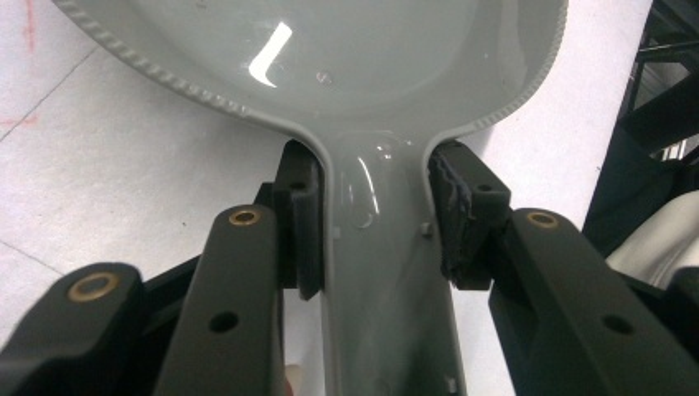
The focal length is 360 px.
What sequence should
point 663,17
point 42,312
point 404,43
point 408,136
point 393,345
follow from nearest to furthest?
point 42,312
point 393,345
point 408,136
point 404,43
point 663,17

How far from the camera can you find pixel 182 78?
80 millimetres

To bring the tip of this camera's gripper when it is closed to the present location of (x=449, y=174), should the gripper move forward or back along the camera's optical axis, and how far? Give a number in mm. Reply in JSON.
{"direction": "back", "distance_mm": 20}

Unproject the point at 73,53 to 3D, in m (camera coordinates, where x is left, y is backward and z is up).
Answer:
(0.089, -0.114, 0.047)

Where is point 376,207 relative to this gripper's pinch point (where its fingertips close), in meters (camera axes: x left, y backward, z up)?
(-0.002, 0.016, -0.007)

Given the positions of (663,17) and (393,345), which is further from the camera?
(663,17)

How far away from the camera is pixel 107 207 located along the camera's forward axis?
0.359 feet

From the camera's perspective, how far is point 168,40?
0.317 feet

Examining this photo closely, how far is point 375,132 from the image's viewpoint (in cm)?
10.1

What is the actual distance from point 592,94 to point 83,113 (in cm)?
22.2

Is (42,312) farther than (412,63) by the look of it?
No

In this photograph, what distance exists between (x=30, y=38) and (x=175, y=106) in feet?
0.151

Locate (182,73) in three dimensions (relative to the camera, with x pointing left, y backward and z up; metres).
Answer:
(0.039, -0.083, 0.029)

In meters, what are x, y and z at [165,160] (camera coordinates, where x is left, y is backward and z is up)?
(0.060, -0.117, 0.012)

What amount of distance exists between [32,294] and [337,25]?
0.121 metres

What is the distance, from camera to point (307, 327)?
0.120m

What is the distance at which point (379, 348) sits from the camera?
3.13 inches

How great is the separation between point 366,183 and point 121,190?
7.8cm

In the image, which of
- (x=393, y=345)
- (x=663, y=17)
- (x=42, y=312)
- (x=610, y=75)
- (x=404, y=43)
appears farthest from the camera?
(x=663, y=17)

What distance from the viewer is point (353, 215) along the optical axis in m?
0.091

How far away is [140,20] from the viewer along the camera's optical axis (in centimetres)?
9.2

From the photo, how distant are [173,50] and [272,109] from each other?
0.031 meters

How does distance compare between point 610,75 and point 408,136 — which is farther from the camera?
point 610,75

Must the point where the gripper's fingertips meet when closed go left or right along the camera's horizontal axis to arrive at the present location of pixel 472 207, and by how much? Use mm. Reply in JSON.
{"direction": "right", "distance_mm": 22}

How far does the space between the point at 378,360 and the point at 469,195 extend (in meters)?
0.041

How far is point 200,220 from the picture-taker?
0.383ft

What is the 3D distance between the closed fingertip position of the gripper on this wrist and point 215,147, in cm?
5.4
